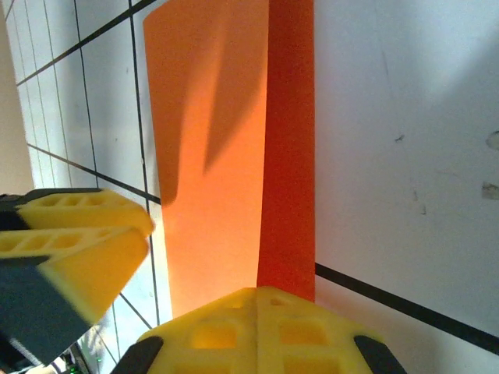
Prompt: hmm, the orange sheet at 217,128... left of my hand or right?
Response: left

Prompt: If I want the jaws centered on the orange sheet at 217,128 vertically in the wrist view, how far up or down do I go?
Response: up: 4.2 centimeters

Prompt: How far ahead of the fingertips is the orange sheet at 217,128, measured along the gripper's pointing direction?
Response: approx. 4.6 centimeters

